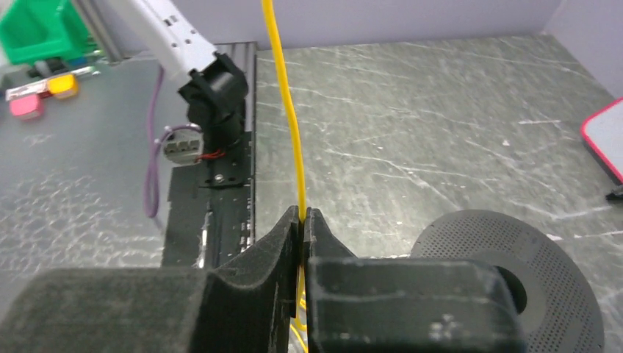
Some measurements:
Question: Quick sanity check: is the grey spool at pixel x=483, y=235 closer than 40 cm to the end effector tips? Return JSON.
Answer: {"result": true}

